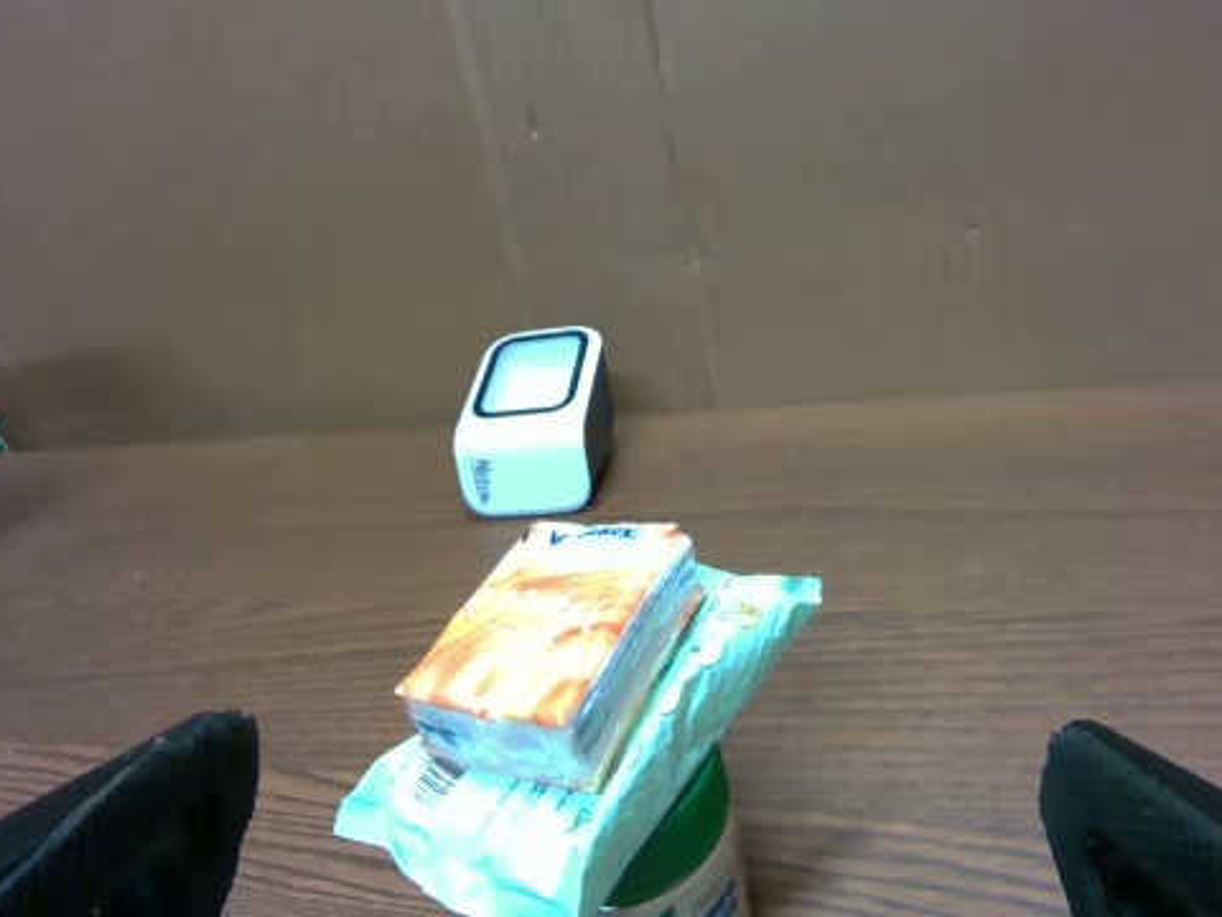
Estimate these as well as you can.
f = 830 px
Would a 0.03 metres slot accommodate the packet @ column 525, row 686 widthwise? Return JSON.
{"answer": false}
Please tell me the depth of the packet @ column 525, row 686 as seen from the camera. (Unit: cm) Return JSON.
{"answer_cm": 19.2}
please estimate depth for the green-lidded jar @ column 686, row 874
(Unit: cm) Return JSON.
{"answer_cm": 21.5}
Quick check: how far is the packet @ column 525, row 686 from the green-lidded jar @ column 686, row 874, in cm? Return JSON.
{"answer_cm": 7.1}
